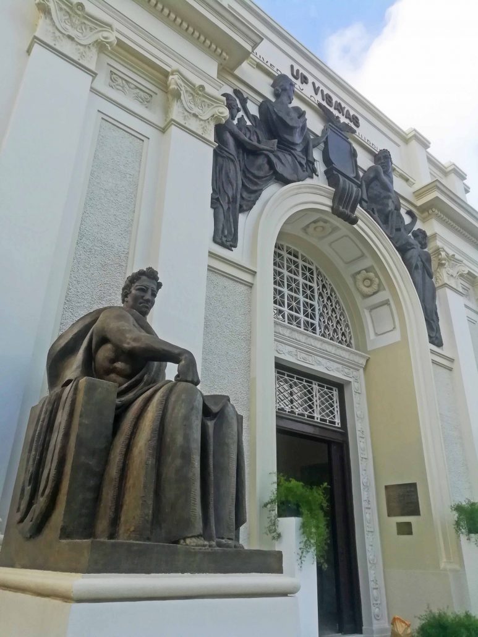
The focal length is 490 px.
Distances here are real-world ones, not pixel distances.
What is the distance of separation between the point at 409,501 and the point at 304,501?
10.3 ft

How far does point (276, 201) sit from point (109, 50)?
261 cm

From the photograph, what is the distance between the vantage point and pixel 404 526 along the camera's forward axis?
6.74 meters

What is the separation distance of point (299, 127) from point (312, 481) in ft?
17.9

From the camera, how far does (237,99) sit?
267 inches

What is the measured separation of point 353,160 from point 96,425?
738cm

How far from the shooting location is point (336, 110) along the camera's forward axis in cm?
890

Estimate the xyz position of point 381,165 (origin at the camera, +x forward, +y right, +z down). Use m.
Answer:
(8.89, 2.59, -2.77)

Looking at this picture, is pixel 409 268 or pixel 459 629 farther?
pixel 409 268

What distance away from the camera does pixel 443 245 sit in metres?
9.42

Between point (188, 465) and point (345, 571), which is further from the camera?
point (345, 571)

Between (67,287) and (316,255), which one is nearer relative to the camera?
(67,287)

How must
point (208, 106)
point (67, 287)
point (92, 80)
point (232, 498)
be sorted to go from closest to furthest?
point (232, 498) < point (67, 287) < point (92, 80) < point (208, 106)

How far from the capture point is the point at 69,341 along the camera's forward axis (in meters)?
2.68

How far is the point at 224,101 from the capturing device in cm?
595

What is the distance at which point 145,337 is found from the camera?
7.78 ft

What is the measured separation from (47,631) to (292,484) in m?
3.26

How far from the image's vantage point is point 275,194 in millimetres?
6500

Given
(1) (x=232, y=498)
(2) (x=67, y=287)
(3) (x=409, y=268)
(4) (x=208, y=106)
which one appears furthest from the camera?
(3) (x=409, y=268)

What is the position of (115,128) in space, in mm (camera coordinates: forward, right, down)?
(5000, -1260, -1931)

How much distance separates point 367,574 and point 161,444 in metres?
5.68

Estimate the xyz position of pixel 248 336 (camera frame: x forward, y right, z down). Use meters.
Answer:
(5.27, 0.10, 0.20)

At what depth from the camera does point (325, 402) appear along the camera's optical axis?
7.32 meters
